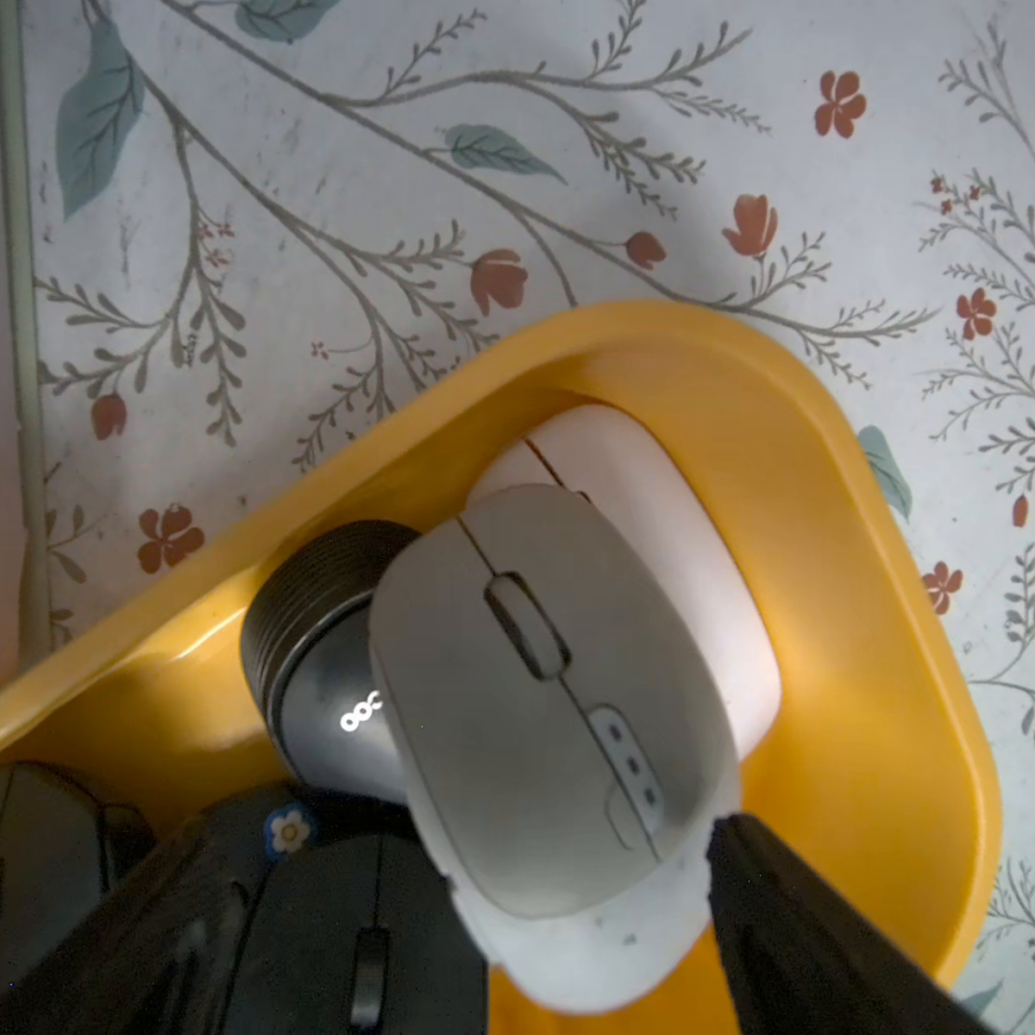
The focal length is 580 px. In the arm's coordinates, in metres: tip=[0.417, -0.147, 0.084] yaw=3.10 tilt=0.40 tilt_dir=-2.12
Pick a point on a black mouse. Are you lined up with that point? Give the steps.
Black mouse: at (34, 846)
Going straight down, the gripper lands at: (412, 675)
Offset right in the picture: about -0.082 m
Offset up in the picture: about -0.015 m
Picture right, in the arm's axes = (cos(yaw), sin(yaw)) = (cos(3.10), sin(3.10)) = (-0.999, 0.042)
Picture up, in the arm's axes = (-sin(yaw), cos(yaw)) = (-0.042, -0.999)
Move = offset right * picture right + offset up * picture up = -0.082 * (-0.999, 0.042) + (-0.015) * (-0.042, -0.999) = (0.083, 0.012) m
New position = tip + move = (0.417, -0.147) + (0.083, 0.012) = (0.500, -0.135) m
Distance to move = sqrt(0.083^2 + 0.012^2) = 0.084 m
Lined up (within 0.02 m)? 0.084 >= 0.02, so no
